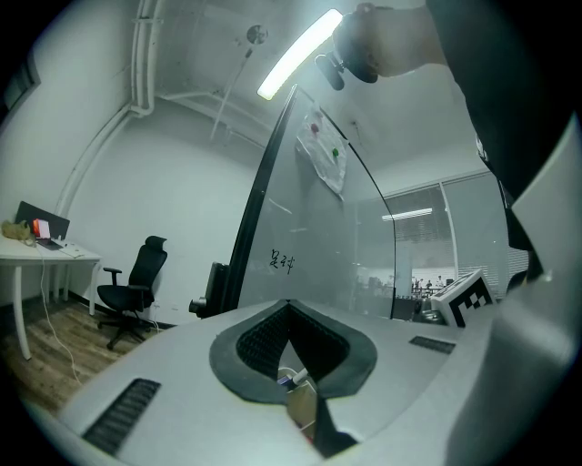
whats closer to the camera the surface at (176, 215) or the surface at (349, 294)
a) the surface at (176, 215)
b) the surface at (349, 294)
b)
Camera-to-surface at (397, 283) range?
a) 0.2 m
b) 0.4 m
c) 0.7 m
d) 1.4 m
d)
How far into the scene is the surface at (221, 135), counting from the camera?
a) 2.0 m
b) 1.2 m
a)
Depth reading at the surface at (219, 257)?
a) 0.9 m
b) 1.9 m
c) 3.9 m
b)
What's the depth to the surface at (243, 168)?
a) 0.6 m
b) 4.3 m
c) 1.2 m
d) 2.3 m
d)
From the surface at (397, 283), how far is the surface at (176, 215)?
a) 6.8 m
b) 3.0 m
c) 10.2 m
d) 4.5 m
b)
